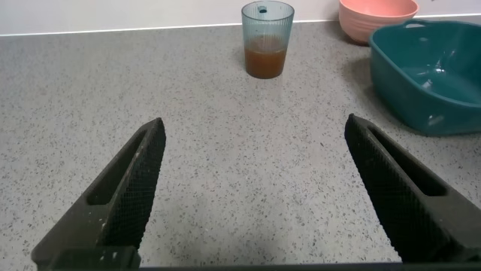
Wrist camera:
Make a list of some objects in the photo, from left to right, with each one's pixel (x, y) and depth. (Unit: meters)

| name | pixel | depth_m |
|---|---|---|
| clear ribbed cup | [267, 25] | 0.362 |
| teal plastic basin | [428, 74] | 0.419 |

